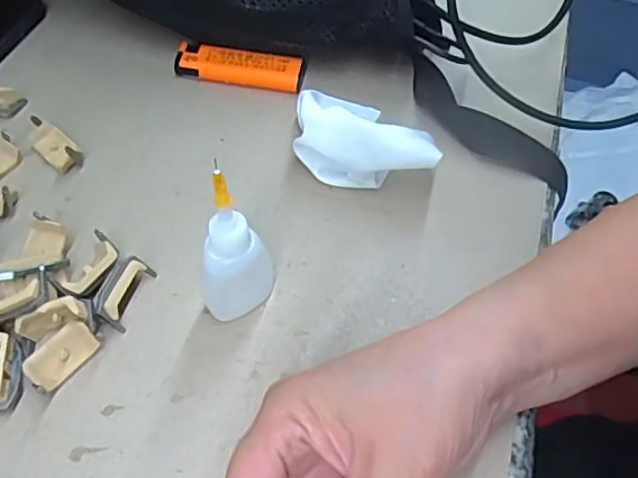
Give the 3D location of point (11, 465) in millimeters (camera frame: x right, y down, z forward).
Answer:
(-130, 96, 264)

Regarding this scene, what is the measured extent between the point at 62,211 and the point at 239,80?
136 mm

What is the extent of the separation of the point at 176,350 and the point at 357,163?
133 millimetres

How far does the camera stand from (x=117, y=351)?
0.296 metres

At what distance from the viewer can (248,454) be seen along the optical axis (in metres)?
0.216

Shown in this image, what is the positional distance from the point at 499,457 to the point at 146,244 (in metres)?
0.202

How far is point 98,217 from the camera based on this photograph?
1.119ft

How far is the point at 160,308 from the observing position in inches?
12.18

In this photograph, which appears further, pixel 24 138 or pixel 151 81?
pixel 151 81

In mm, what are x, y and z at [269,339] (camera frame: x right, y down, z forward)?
(-24, 48, 299)

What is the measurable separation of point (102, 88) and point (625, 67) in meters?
0.639

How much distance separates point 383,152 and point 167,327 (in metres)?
0.140

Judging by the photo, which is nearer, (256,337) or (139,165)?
(256,337)

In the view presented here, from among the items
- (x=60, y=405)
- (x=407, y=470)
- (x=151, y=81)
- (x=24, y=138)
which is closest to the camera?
(x=407, y=470)

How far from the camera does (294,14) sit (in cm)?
37.0

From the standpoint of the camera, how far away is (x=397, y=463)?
20.4cm

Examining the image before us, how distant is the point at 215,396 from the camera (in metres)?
0.283

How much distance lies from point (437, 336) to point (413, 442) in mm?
42

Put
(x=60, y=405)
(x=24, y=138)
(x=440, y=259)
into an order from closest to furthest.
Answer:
(x=60, y=405)
(x=440, y=259)
(x=24, y=138)

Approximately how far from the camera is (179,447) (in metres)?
0.270

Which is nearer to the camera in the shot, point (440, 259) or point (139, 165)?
point (440, 259)

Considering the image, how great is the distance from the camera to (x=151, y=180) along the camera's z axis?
358mm

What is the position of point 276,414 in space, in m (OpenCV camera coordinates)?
(-0.015, 0.062, 0.220)
